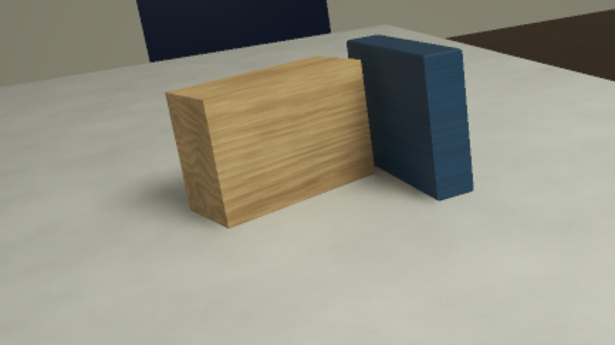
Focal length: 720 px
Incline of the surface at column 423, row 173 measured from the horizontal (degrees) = 90
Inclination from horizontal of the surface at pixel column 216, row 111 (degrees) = 90
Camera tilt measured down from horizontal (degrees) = 18
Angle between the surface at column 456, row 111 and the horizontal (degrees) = 90
